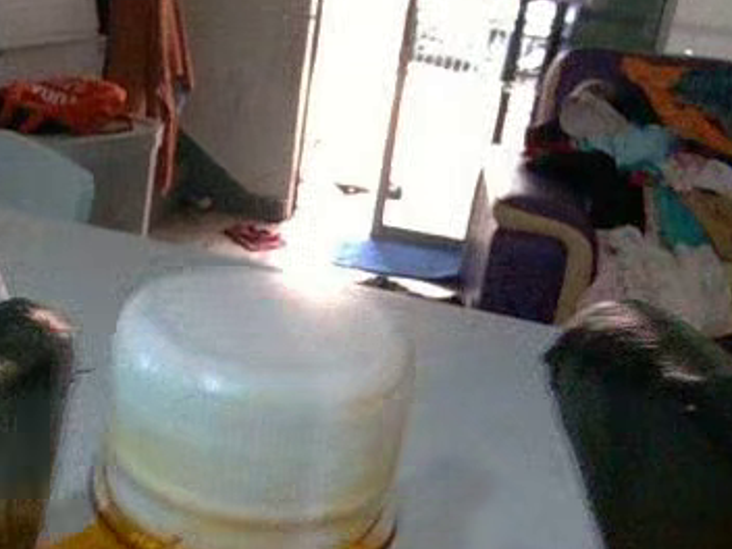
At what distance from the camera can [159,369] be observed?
0.223ft

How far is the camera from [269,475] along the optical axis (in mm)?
65

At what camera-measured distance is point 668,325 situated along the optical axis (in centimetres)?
8.9

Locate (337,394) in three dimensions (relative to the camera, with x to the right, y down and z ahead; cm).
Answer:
(-0.2, 0.9, 6.5)

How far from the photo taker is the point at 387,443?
7.7 centimetres

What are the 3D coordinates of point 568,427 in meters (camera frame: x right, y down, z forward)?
(0.023, 0.018, 0.101)

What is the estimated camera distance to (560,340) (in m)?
0.100

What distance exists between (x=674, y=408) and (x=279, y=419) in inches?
1.39

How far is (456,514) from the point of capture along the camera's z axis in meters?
0.392

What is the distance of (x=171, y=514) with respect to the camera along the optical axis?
0.067 metres

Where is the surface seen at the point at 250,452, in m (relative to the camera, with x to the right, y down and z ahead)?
(-0.009, 0.014, 0.064)

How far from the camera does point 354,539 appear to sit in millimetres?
78

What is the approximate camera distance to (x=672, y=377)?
0.257ft
